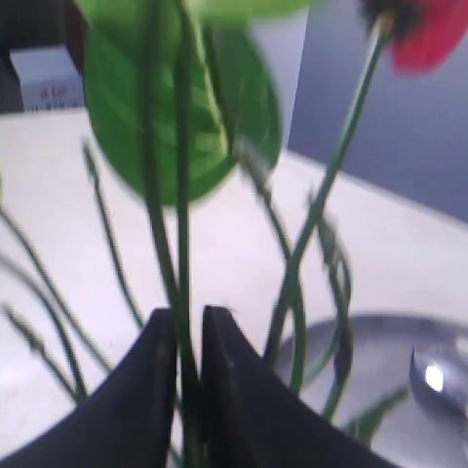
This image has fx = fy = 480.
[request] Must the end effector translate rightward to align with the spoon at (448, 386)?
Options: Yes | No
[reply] Yes
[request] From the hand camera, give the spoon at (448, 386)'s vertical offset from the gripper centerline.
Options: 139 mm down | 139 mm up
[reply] 139 mm down
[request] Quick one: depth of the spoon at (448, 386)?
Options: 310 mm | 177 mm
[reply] 310 mm
